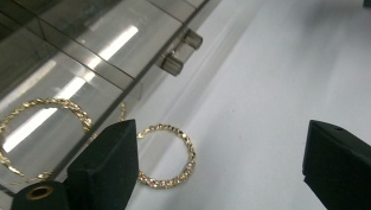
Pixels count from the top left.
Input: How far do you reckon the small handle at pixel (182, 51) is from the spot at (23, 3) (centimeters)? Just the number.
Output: 13.7
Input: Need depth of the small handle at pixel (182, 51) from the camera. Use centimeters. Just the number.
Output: 15.8
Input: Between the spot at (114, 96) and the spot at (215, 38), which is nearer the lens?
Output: spot at (114, 96)
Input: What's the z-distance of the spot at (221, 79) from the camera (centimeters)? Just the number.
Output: 21.1
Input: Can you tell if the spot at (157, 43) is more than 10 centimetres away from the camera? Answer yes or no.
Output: Yes.
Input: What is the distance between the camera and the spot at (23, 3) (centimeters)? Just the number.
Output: 20.5
